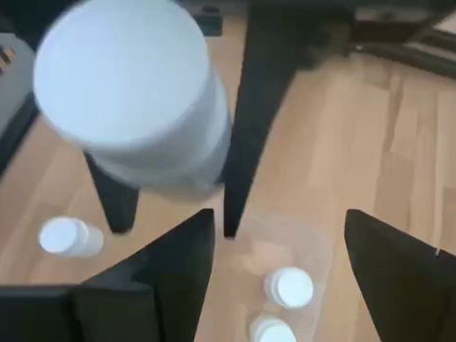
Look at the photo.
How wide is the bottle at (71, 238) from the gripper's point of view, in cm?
About 4.0 centimeters across.
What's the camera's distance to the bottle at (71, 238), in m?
It's about 0.304 meters away.
